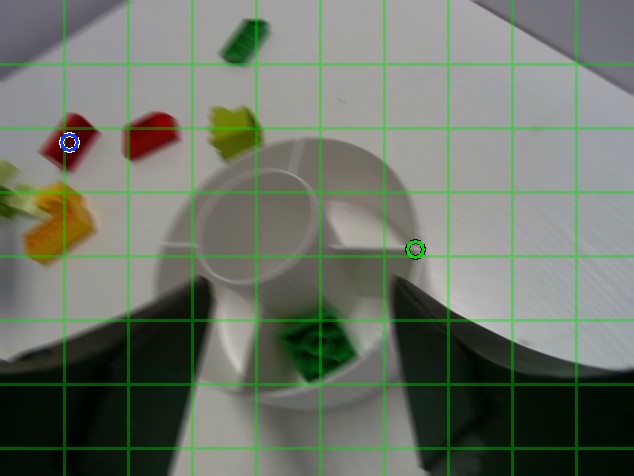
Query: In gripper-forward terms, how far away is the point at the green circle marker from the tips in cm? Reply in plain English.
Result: Only counting the approach direction, the point at the green circle marker is forward of the fingertip plane by 2.9 cm.
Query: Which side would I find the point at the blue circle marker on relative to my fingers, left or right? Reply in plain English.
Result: To bring the tool in line with the point at the blue circle marker, nudge it left.
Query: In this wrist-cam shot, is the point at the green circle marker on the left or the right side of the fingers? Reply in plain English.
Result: The point at the green circle marker lies to the gripper's right.
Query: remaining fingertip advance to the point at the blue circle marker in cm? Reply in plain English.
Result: Projected onto the approach axis, the distance from the fingertips to the point at the blue circle marker comes to 30.3 cm.
